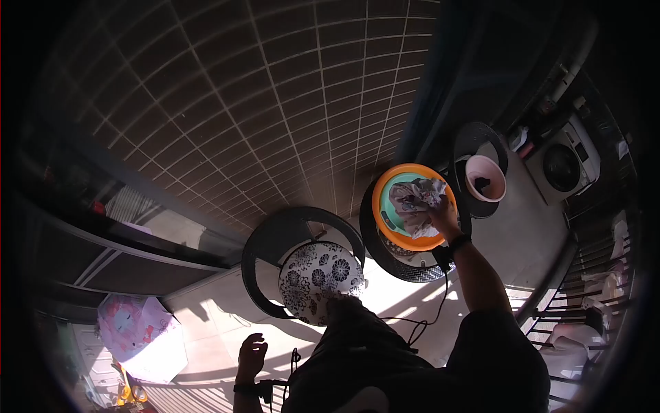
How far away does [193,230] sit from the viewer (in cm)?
136.7

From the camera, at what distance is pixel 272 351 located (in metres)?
1.096

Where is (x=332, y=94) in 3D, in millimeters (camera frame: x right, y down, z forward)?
(2, -246, 428)

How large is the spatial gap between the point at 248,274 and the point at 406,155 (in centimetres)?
97.2

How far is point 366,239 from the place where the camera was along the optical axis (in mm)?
878

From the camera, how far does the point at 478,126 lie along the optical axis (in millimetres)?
1025

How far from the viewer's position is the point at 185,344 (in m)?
1.110

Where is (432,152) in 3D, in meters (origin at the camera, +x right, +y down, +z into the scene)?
(0.552, -0.279, 1.036)

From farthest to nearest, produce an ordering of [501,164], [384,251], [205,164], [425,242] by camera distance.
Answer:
1. [501,164]
2. [384,251]
3. [425,242]
4. [205,164]

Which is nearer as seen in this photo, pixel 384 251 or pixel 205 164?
pixel 205 164

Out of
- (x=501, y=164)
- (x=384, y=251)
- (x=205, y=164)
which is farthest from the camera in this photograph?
(x=501, y=164)

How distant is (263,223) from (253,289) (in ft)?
0.978

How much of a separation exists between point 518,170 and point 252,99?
2.323 m

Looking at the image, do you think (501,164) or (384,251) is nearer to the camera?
(384,251)

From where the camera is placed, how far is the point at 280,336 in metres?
1.161

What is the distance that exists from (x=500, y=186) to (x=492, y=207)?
18.6cm

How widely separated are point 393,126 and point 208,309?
66.05 inches

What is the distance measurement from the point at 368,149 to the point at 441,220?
36.4cm

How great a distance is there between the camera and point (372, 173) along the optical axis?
3.121ft

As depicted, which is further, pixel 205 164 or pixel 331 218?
pixel 331 218

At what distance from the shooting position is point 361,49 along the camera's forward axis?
341 mm

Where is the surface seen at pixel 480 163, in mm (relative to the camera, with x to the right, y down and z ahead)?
(889, -241, 1020)

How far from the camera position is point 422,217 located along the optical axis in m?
0.579
